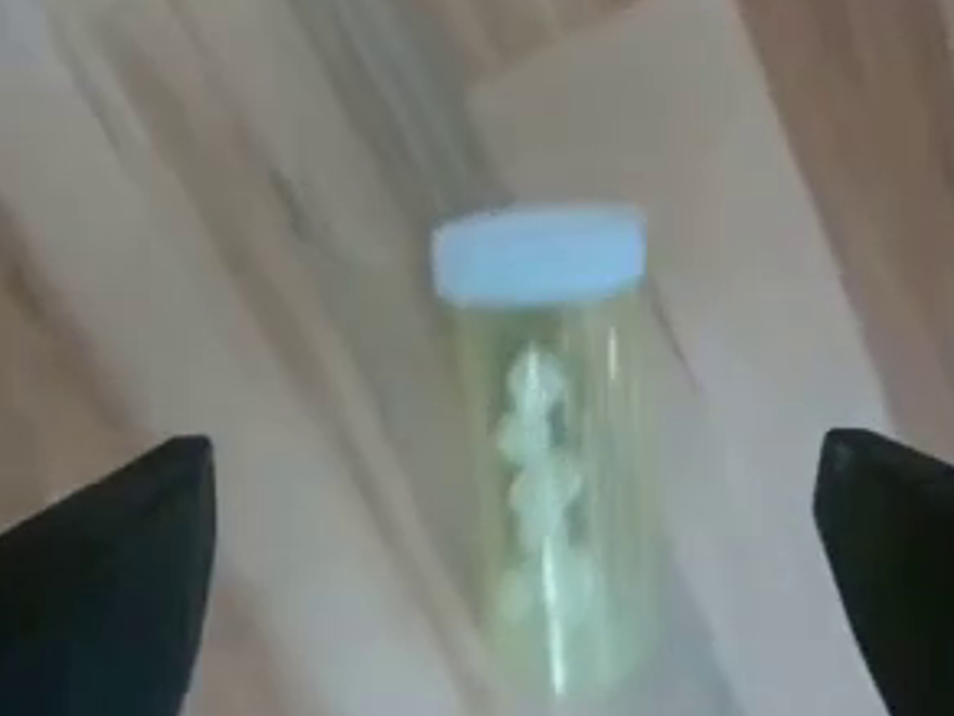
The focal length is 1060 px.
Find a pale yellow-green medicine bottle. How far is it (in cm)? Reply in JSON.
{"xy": [550, 501], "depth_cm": 15.8}
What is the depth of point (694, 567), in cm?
16.8
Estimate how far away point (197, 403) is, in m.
0.14
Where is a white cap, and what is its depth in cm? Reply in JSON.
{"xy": [540, 256], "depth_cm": 14.5}
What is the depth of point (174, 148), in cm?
13.4
